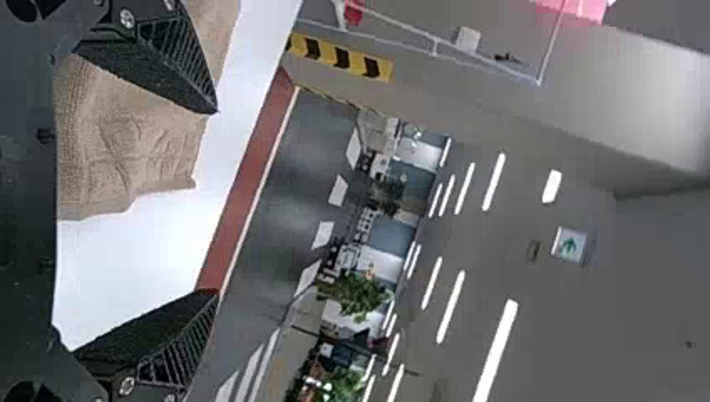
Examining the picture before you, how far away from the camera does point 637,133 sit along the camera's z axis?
2.015 meters

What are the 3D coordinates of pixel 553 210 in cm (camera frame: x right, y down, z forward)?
(204.9, 11.4, 384.3)

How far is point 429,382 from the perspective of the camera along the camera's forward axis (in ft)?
19.958

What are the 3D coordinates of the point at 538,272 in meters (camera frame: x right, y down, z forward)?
(1.820, 0.745, 3.704)

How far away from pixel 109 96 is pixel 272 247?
388.0cm

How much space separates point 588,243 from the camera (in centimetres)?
290.8

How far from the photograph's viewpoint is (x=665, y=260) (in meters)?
2.161

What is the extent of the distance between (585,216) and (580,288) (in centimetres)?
67.2

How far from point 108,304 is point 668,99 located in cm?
265.0

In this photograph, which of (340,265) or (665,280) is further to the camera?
(340,265)

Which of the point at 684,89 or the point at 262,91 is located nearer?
the point at 262,91

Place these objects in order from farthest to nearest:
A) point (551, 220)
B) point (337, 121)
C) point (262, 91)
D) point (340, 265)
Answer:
1. point (340, 265)
2. point (337, 121)
3. point (551, 220)
4. point (262, 91)

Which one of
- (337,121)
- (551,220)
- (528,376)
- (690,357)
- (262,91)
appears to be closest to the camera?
(262,91)

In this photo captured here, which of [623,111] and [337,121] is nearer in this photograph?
[623,111]

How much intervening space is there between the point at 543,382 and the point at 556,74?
94.91 inches

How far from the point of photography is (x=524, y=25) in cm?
209.1

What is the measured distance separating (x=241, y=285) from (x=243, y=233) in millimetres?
721

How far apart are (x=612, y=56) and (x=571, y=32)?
25.9 cm

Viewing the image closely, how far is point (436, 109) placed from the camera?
241.1 centimetres

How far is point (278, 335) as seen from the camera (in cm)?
618.2

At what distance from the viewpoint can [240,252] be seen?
3099mm

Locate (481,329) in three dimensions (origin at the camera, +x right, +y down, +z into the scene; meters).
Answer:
(1.573, 1.688, 4.714)

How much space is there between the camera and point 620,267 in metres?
2.537
